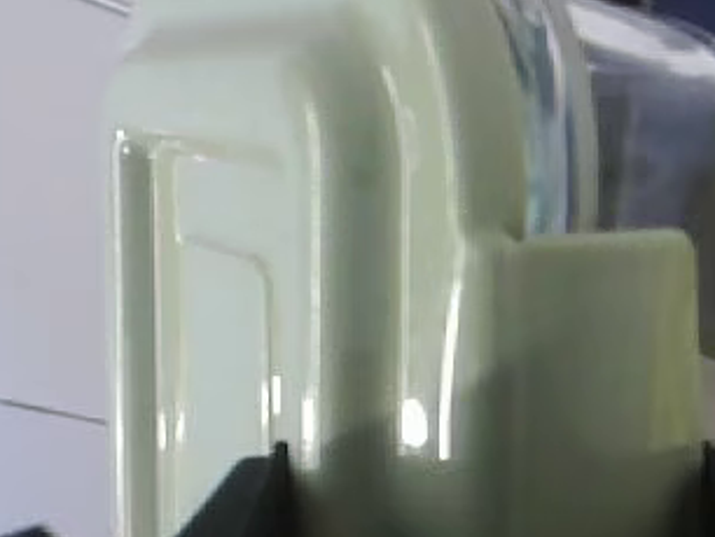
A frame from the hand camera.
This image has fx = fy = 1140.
- 3D dist point column 281, row 461 to point column 379, row 204: 1.1 inches
- foreground pick, point column 379, row 204 vs point column 153, row 498: point column 379, row 204
- lens-to-point column 363, row 43 distance: 4.3 inches
